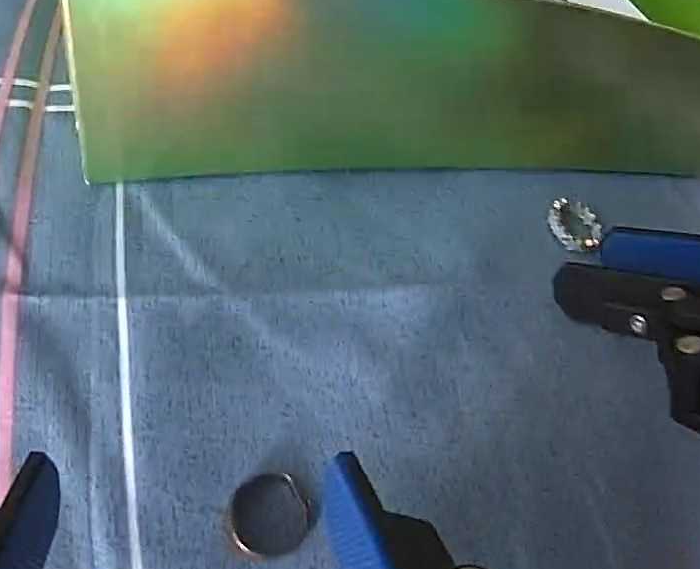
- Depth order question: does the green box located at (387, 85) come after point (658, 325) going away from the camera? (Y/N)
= Y
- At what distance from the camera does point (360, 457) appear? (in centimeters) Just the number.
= 14.7
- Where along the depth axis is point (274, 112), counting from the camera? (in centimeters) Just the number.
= 17.3
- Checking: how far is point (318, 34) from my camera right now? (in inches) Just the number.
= 6.0
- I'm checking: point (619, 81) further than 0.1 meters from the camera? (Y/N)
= Y
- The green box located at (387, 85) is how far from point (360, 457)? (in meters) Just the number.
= 0.105
